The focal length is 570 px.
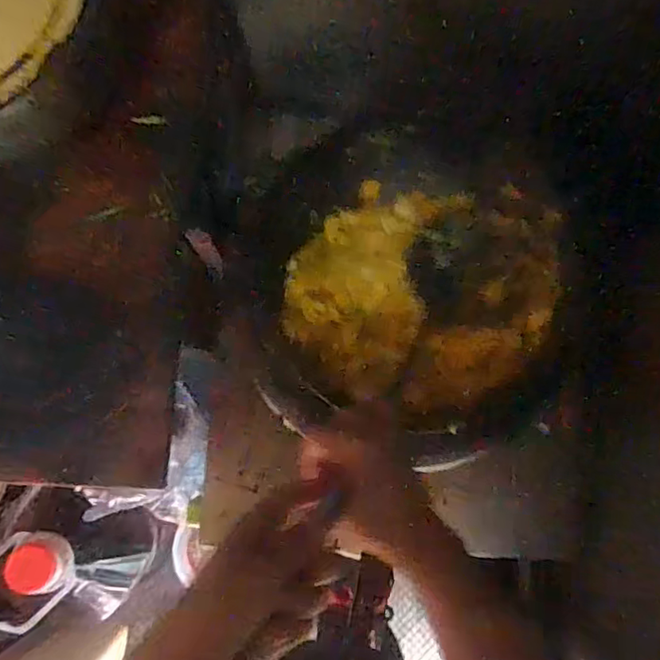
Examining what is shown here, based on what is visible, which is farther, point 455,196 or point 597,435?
point 455,196

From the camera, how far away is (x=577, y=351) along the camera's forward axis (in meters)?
0.551

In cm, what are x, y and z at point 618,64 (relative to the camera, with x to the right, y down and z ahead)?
(27.0, -24.5, 51.9)

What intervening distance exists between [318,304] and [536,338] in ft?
0.755

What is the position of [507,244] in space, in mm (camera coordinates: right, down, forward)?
(198, -92, 618)

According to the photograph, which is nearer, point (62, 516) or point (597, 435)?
point (597, 435)

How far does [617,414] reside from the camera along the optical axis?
0.510m

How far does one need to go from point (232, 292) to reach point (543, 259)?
1.229ft

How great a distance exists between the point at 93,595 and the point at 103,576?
0.030 meters

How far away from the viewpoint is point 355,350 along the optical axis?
0.596 metres

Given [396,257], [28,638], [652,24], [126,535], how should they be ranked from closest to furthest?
[652,24]
[396,257]
[28,638]
[126,535]

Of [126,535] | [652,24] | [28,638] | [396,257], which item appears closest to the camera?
[652,24]

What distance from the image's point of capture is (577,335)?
21.74 inches

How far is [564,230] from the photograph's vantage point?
22.98 inches

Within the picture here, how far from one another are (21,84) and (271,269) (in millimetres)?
345

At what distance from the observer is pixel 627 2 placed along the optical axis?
49.9 centimetres

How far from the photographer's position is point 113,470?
70.9cm

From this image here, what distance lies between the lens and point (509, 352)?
0.590 m

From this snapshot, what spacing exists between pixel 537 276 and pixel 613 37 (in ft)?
0.751

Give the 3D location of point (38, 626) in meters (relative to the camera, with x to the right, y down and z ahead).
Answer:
(-0.428, 0.445, 0.880)

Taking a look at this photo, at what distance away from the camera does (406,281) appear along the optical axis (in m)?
0.617

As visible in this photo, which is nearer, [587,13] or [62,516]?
[587,13]

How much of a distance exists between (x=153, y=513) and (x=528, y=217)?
751mm
